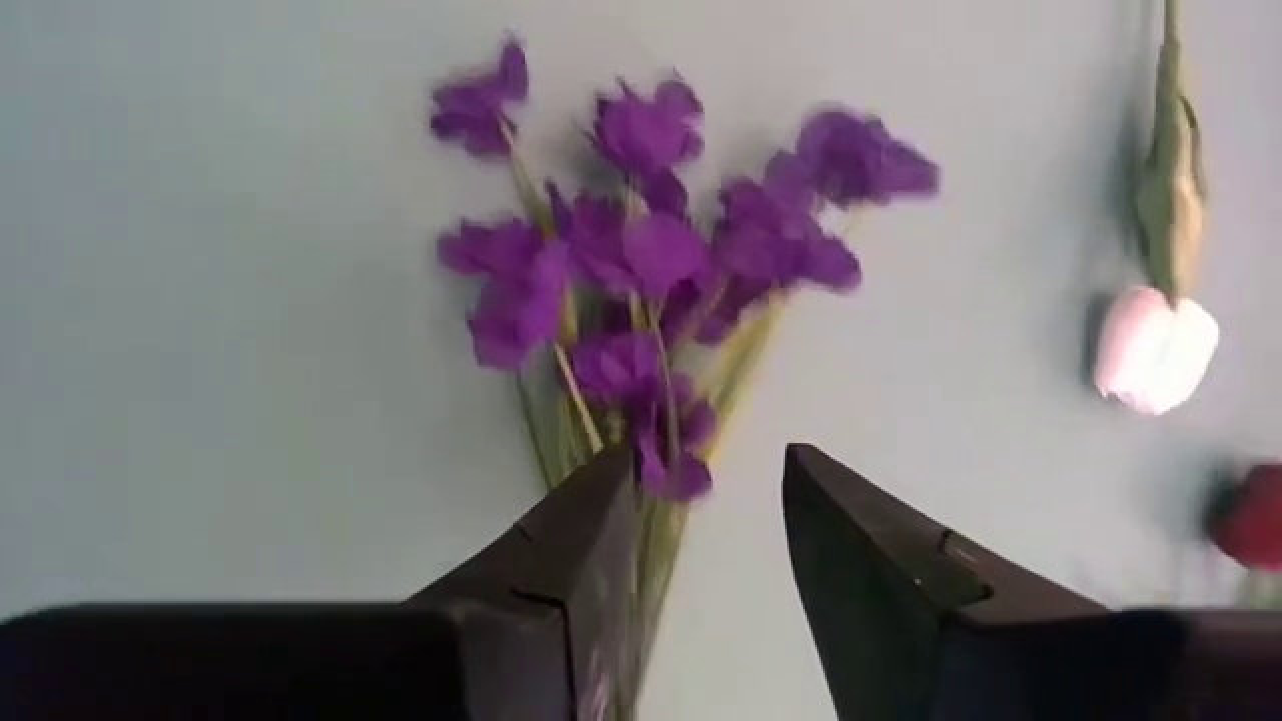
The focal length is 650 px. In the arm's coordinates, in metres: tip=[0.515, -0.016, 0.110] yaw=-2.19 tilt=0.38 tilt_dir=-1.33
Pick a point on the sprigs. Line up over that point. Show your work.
Sprigs: at (642, 261)
Going straight down, the gripper lands at: (623, 411)
Error right in the picture ≈ 0.000 m
Error up in the picture ≈ 0.039 m
Picture right, in the arm's axes = (cos(yaw), sin(yaw)) = (cos(-2.19), sin(-2.19)) = (-0.580, -0.814)
Picture up, in the arm's axes = (-sin(yaw), cos(yaw)) = (0.814, -0.580)
Move = error right × picture right + error up × picture up = 0.000 × (-0.580, -0.814) + 0.039 × (0.814, -0.580) = (0.032, -0.023) m
Target = tip + move = (0.515, -0.016) + (0.032, -0.023) = (0.547, -0.039) m
Distance to move = √(0.032² + (-0.023)²) = 0.039 m
Lined up before the move (within 0.02 m)? 0.039 ≥ 0.02, so no
